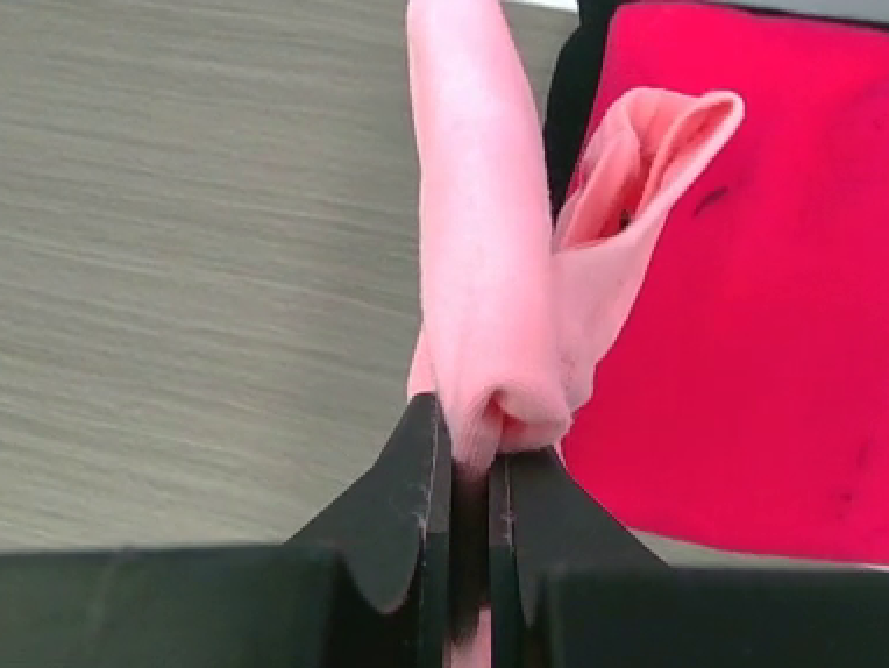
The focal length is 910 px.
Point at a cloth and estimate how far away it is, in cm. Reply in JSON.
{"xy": [845, 273], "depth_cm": 38.9}
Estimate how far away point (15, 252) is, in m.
0.553
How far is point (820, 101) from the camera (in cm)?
40.6
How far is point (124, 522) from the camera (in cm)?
51.1
